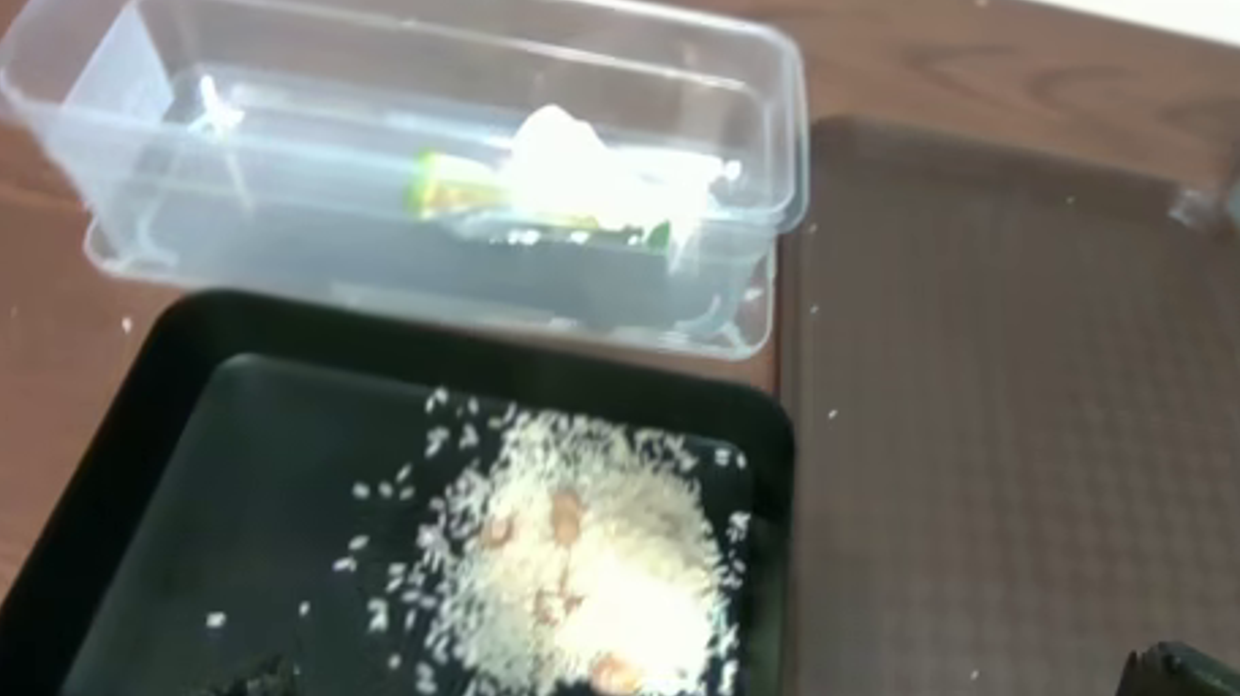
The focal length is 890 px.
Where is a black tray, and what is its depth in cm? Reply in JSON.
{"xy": [276, 406], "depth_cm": 38.8}
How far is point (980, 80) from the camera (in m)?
0.602
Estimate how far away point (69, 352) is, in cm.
38.7
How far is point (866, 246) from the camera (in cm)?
50.0
